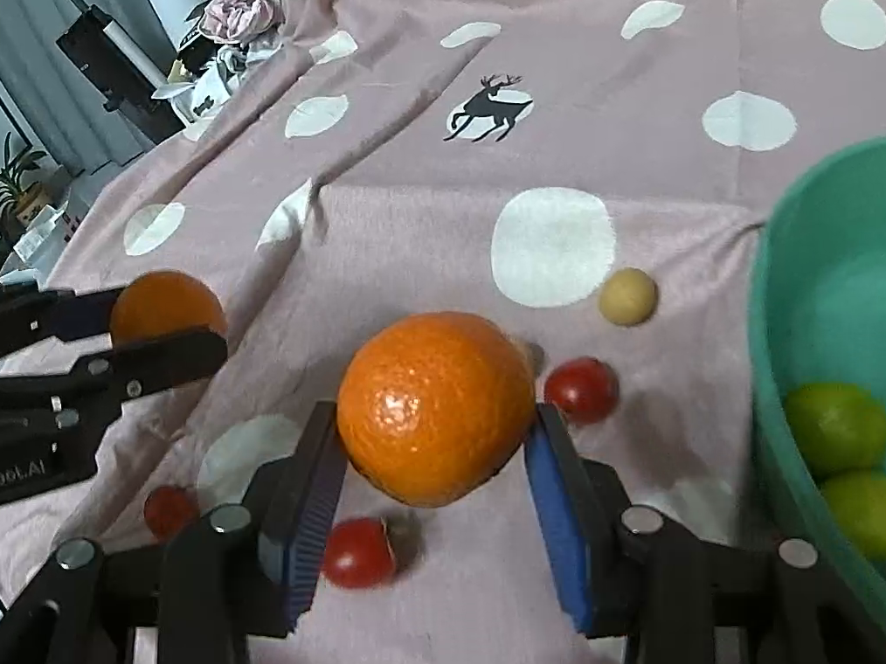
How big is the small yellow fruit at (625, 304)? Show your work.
True span ≈ 2.7 cm
Opposite edges: (615, 324), (642, 271)
Span in the image = √((642 - 615)² + (324 - 271)²) = 59 px
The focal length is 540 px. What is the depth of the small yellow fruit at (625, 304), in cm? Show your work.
Distance from the camera = focal length · true span / span in the image = 540 · 2.7 / 59 = 24.7 cm
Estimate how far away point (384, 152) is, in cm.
39.4
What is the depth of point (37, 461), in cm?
10.1
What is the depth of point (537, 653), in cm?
15.3
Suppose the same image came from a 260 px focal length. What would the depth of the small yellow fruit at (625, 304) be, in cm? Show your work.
Distance from the camera = focal length · true span / span in the image = 260 · 2.7 / 59 = 11.9 cm
